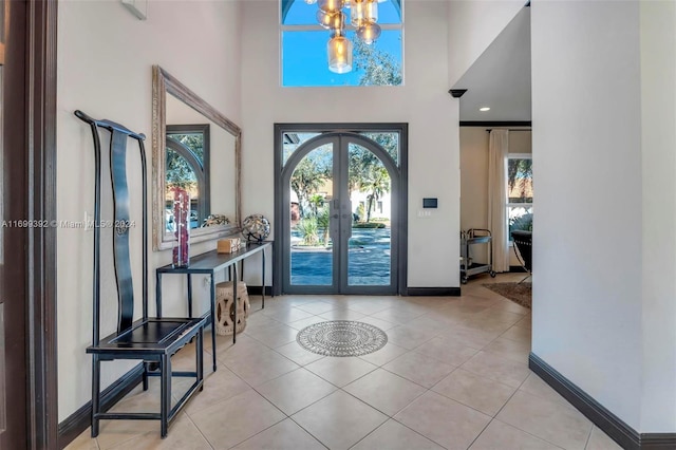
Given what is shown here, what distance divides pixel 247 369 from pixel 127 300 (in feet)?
3.32

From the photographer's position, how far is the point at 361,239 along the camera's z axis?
450 centimetres

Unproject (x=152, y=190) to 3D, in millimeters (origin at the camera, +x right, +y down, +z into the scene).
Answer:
(-1414, -262, 2324)

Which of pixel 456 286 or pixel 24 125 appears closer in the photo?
pixel 24 125

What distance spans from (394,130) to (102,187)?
3568 mm

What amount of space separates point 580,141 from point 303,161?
3277 millimetres

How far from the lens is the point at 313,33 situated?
14.5 feet

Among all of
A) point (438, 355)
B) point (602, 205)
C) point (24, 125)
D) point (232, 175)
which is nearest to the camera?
point (24, 125)

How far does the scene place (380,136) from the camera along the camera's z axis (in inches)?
175

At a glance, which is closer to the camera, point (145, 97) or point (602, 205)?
point (602, 205)

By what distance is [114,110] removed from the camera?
195 cm

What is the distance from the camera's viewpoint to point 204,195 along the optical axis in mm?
3199

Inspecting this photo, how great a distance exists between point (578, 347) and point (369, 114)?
11.6 feet

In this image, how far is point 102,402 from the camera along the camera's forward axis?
1.83 meters

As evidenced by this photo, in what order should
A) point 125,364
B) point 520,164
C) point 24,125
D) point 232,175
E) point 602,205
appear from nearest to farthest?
point 24,125 → point 602,205 → point 125,364 → point 232,175 → point 520,164

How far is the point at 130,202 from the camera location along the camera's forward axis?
211 cm

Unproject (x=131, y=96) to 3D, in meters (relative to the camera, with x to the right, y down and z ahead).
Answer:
(-1.43, -0.89, 2.11)

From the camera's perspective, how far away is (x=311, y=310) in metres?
3.81

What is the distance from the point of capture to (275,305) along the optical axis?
3.99 metres

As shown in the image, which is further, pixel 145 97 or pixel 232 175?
pixel 232 175

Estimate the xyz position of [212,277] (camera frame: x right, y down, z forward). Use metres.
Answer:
(-0.99, 0.41, 2.40)

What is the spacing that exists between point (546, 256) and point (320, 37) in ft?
13.4

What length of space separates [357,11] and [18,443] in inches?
141
